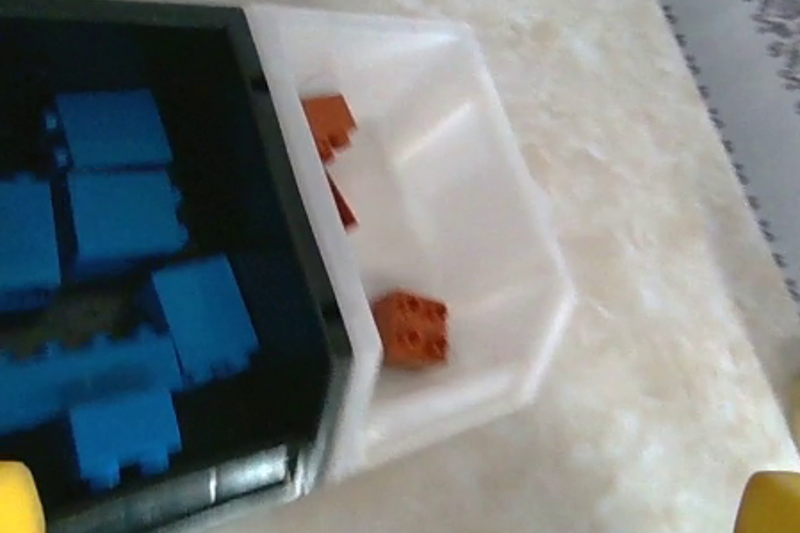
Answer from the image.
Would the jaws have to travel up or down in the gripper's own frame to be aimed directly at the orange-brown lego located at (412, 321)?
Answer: down
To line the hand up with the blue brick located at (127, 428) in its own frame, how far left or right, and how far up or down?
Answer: left: 8.1cm, down: 7.5cm
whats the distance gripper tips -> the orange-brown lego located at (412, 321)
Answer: 23.4cm
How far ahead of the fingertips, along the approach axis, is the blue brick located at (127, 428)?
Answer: 10.2cm
